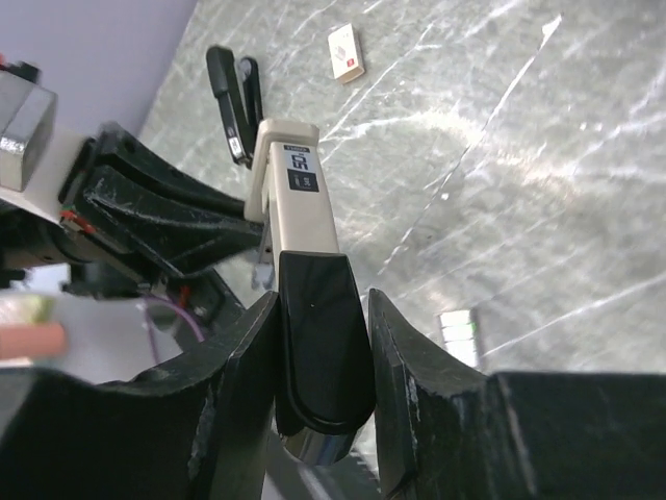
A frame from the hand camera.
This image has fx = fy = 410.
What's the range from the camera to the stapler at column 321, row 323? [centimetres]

13.4

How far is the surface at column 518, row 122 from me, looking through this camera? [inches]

13.7

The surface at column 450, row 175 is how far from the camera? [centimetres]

37.9

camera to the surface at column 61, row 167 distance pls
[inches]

9.2

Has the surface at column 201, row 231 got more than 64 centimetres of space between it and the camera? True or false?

false

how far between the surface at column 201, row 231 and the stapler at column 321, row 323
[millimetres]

166

